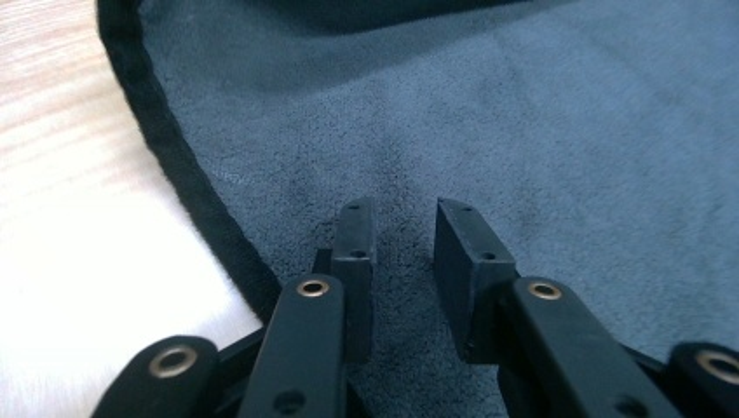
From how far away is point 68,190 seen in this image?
11.1 cm

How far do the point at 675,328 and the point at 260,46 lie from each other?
0.517ft

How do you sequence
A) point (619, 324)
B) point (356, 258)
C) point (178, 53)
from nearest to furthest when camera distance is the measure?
1. point (356, 258)
2. point (619, 324)
3. point (178, 53)

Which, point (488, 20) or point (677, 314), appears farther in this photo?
point (488, 20)

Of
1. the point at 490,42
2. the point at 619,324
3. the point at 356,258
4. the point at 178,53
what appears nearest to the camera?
the point at 356,258

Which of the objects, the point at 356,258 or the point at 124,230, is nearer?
the point at 356,258

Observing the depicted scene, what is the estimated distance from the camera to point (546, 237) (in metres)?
0.11

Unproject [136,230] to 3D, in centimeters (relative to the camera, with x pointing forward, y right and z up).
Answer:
(10.8, -6.7, -0.6)

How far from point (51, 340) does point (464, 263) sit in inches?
3.96

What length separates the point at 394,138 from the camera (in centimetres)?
12.6

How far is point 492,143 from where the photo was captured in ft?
0.44

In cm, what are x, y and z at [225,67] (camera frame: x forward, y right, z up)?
(12.6, -4.8, 4.8)

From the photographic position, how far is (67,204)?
0.358 ft

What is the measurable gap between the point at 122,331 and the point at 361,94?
102mm

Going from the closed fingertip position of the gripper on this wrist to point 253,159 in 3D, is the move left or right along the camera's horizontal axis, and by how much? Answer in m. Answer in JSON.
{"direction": "left", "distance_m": 0.043}

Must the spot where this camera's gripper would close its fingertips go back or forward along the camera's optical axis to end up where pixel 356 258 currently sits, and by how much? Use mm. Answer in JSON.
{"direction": "back", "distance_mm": 38}

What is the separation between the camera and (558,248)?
0.361 ft

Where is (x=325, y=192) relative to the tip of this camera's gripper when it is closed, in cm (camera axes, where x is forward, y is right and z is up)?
(-0.8, -2.2, 1.2)

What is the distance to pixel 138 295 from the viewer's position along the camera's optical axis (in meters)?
0.10

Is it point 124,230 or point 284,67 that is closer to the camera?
point 124,230

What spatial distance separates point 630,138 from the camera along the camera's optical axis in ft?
0.51

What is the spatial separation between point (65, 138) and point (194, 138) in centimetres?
4.8

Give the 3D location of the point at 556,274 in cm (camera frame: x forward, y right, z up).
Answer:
(10.3, 5.1, -1.8)

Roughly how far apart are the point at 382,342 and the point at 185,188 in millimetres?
64

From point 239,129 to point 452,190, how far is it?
0.07 metres

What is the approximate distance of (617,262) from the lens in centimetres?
11.2

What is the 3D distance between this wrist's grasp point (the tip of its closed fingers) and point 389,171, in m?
0.02
